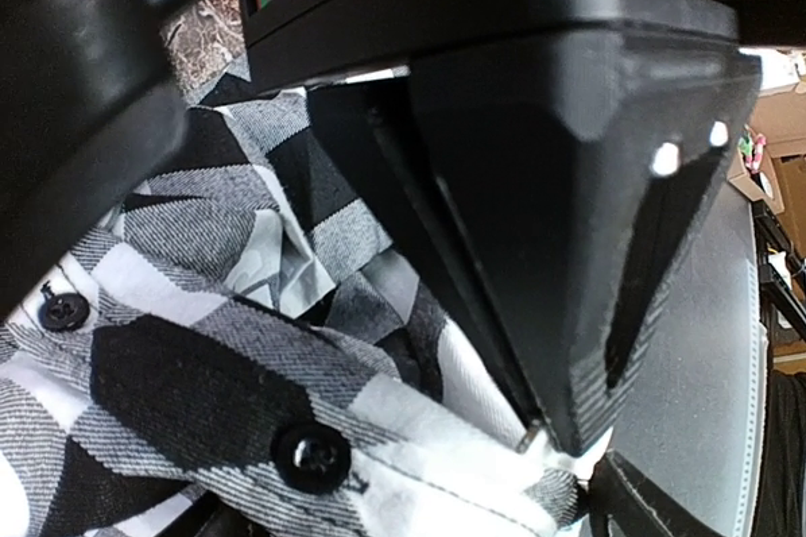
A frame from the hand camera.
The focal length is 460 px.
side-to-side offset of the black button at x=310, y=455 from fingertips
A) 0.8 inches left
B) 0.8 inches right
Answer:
A
